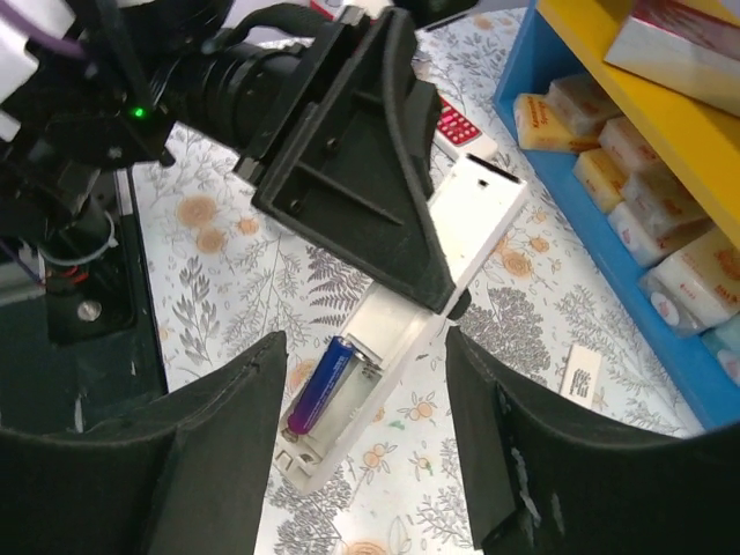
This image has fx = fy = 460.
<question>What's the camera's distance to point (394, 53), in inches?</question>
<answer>7.0 in</answer>
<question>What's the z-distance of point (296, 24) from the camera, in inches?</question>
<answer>7.8 in</answer>
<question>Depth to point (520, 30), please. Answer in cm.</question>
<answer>49.7 cm</answer>
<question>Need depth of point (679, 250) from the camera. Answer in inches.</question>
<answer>16.1 in</answer>
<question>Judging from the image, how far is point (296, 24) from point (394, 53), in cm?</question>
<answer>5.3 cm</answer>
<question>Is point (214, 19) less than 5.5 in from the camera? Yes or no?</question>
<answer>No</answer>
